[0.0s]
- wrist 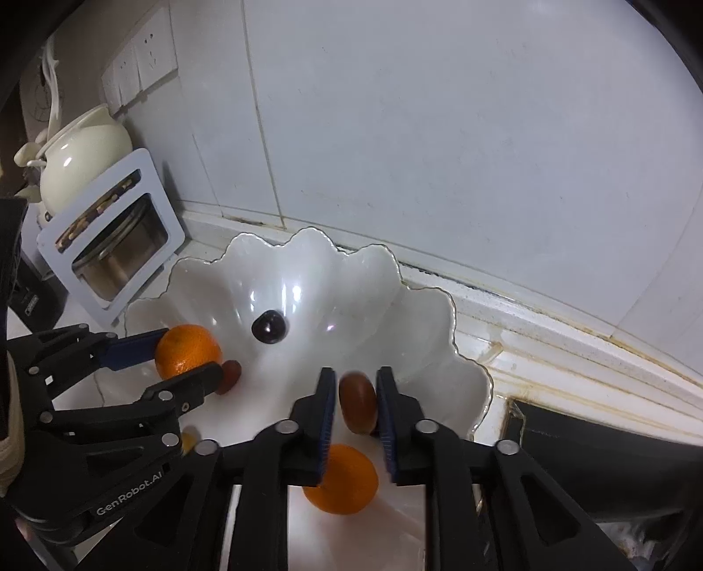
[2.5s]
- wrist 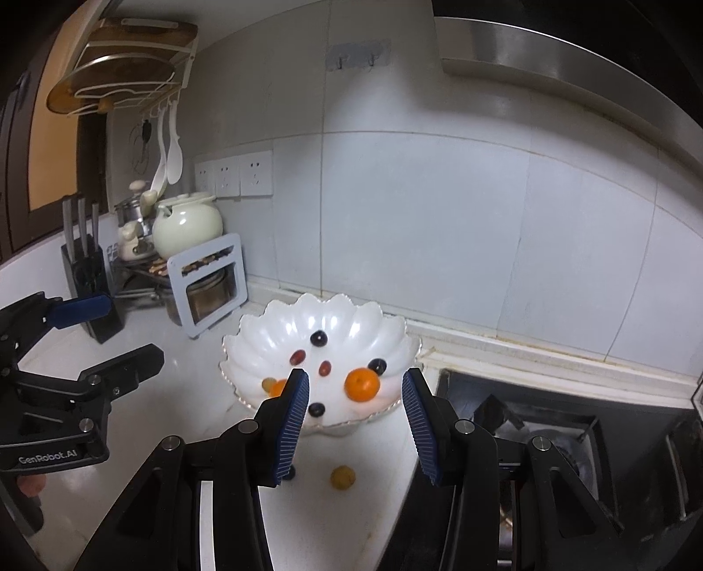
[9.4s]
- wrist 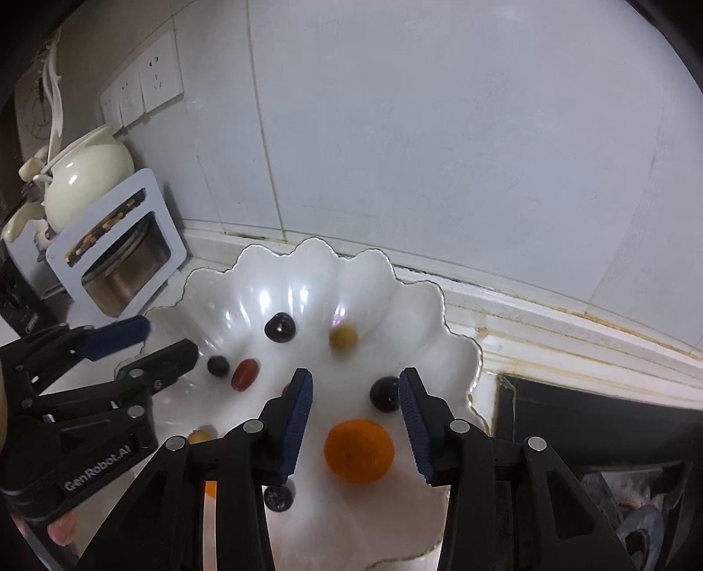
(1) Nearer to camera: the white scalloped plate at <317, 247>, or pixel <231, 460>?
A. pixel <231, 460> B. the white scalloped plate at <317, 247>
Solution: A
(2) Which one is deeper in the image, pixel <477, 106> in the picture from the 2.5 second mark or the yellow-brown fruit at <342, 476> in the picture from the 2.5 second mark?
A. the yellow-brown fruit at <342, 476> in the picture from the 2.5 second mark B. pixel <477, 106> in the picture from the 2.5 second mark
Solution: B
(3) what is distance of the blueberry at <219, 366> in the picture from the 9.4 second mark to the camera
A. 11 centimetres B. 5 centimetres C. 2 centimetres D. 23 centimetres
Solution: D
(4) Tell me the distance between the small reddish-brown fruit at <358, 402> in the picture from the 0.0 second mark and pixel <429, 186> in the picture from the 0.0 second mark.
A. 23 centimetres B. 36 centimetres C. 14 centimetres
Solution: C
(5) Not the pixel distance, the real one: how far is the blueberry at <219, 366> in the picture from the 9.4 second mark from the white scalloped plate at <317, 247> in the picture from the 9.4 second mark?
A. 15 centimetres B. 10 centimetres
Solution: A
